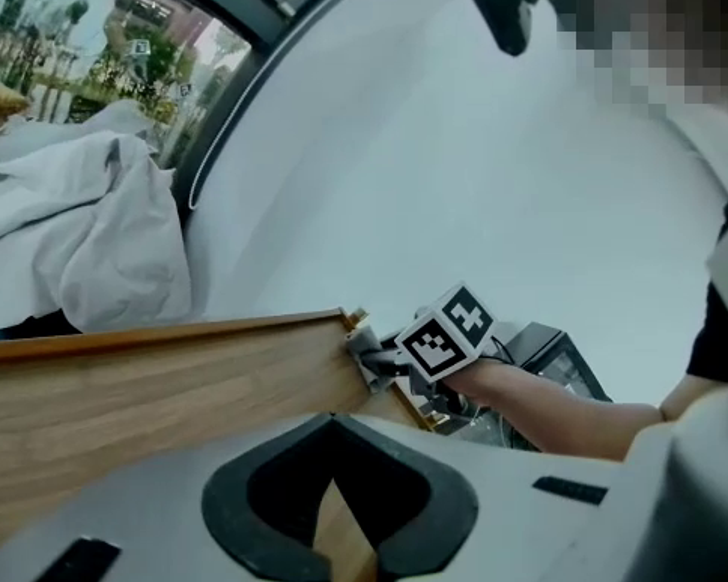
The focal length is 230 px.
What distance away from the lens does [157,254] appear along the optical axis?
23.8cm

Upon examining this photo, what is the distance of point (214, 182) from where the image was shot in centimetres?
39.4

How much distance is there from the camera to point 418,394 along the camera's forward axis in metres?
0.263

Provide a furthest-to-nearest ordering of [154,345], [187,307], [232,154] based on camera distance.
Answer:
1. [232,154]
2. [187,307]
3. [154,345]

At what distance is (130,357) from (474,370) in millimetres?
315

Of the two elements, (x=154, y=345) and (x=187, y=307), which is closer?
(x=154, y=345)

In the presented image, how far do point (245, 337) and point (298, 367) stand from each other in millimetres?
74

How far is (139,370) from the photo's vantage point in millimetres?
115

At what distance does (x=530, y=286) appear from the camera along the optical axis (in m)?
0.999

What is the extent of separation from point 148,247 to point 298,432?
12.92 inches

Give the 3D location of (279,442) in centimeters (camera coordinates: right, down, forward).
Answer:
(-2.9, 5.5, 6.8)

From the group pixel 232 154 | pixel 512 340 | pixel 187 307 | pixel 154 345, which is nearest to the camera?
pixel 154 345

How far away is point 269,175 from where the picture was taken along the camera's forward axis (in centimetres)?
33.8

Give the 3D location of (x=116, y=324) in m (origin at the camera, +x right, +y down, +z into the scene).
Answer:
(-0.348, 0.043, 0.207)

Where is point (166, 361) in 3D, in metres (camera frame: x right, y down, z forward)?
(-0.160, 0.057, 0.137)

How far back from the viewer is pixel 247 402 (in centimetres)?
17.6

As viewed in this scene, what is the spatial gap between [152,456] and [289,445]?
125mm

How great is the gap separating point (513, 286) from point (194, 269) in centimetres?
125.7

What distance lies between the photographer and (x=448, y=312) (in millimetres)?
218

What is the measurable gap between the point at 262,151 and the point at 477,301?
0.406 meters

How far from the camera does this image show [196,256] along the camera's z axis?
41.7 centimetres

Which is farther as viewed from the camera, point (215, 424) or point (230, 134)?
point (230, 134)

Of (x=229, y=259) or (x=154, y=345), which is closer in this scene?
(x=154, y=345)
